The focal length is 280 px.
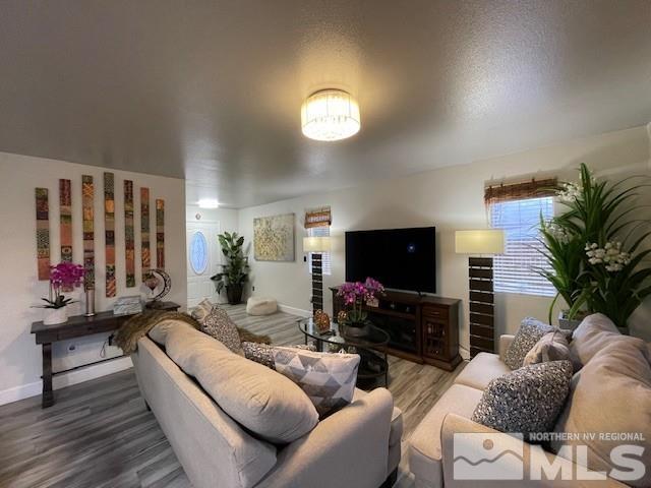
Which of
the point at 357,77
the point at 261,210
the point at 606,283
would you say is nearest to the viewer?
the point at 357,77

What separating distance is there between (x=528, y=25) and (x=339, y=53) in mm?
836

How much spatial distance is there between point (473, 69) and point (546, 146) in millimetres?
1910

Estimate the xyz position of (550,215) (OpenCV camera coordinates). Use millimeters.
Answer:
(2274, -293, 2795)

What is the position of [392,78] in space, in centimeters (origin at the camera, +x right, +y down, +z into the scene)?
(38, -95, 160)

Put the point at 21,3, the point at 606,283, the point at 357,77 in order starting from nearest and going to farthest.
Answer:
the point at 21,3, the point at 357,77, the point at 606,283

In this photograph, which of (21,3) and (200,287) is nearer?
(21,3)

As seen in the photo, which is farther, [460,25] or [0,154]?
[0,154]

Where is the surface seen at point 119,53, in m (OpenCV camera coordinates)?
(-0.99, -0.92, 1.34)

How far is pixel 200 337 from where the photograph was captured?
1.64 m

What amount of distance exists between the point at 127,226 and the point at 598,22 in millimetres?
4241

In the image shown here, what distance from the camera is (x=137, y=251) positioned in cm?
346

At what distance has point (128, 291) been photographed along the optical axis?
133 inches

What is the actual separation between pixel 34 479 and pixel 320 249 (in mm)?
3589

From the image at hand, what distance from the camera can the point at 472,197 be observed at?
3287mm

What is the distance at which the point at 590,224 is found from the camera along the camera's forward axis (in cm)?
229

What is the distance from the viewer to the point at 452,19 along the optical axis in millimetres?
1170

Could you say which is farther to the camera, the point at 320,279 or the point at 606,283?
the point at 320,279

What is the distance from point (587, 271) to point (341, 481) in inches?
101

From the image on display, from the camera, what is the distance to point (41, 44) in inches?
49.3

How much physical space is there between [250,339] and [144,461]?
1147mm

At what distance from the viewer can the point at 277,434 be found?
1.04 meters

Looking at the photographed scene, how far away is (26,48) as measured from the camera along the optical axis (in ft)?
4.17
